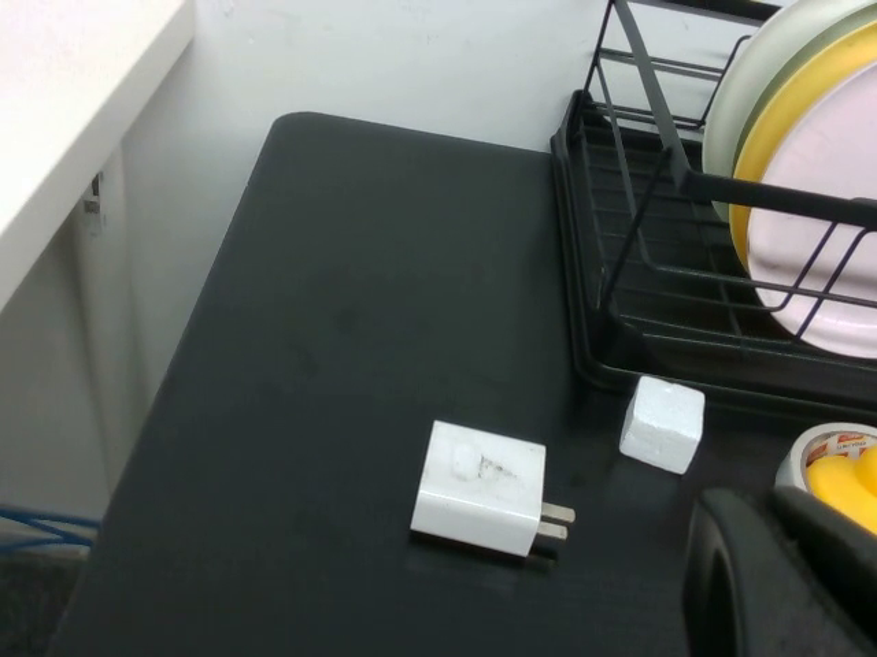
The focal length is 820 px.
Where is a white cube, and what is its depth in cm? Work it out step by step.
Pixel: (662, 431)
Opposite edges: (650, 464), (677, 385)
Size in pixels = sqrt((677 - 650)^2 + (464 - 385)^2) = 83 px
True size: about 4.5 cm
Depth = focal length * true size / size in pixels = 820 * 4.5 / 83 = 44.5 cm
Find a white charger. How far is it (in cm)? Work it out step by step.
Pixel: (480, 493)
Opposite edges: (423, 475), (572, 510)
Size in pixels = sqrt((572 - 423)^2 + (510 - 475)^2) = 153 px
True size: about 7.1 cm
Depth = focal length * true size / size in pixels = 820 * 7.1 / 153 = 38.1 cm
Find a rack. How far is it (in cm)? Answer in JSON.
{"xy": [665, 304], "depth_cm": 51.7}
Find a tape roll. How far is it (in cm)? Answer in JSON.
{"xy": [842, 438], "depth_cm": 43.5}
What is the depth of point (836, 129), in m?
0.451
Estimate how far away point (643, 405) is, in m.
0.421
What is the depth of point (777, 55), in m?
0.486
